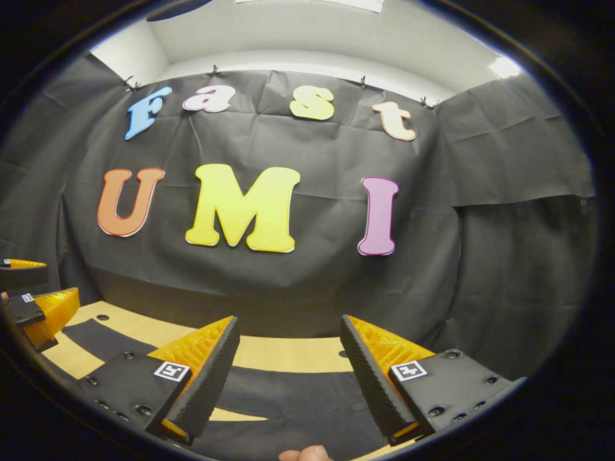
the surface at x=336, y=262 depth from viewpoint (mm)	671
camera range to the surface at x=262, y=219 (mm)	639
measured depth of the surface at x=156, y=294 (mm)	554
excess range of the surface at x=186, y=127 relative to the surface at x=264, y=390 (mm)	306
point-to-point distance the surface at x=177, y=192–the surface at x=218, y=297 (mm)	436
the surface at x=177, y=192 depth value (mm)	602
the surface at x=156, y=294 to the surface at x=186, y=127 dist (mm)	744
